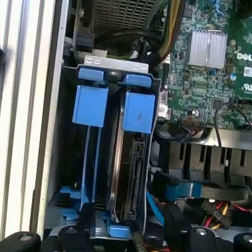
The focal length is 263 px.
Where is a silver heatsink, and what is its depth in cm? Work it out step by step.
Location: (209, 49)
Edge pixels: (205, 66), (210, 30)
Size in the image = √((210 - 205)² + (66 - 30)²) = 36 px
Physical size ≈ 4.5 cm
Depth = focal length × physical size / size in the image = 263 × 4.5 / 36 = 32.9 cm
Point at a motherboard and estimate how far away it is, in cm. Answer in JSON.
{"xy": [244, 68], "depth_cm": 33.0}
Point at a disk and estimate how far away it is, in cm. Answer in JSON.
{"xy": [129, 175], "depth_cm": 19.0}
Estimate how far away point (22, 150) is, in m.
0.336
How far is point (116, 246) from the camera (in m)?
0.186
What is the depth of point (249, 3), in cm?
28.2
